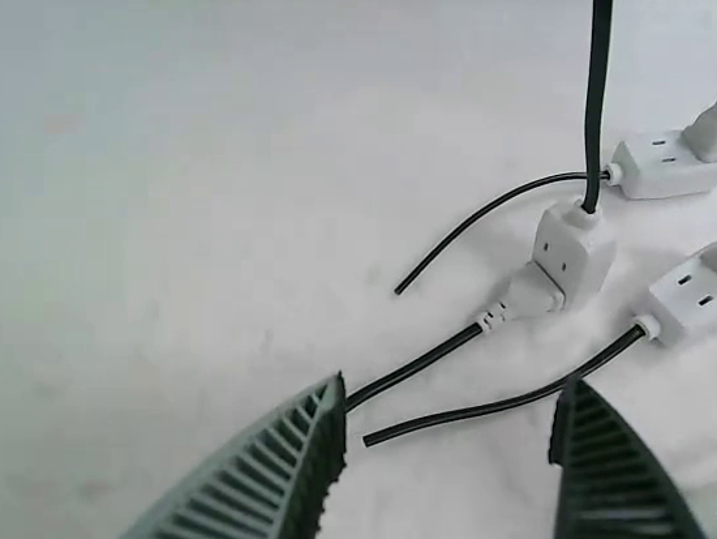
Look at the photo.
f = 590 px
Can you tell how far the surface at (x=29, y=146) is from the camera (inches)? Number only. 10.6
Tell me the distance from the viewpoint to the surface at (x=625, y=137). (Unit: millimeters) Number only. 270
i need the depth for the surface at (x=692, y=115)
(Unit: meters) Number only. 0.275
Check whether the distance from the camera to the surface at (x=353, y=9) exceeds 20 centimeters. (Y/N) Y.
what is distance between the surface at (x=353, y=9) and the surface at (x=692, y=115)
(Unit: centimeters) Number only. 17.2
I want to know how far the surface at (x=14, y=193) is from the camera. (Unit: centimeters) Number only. 25.9
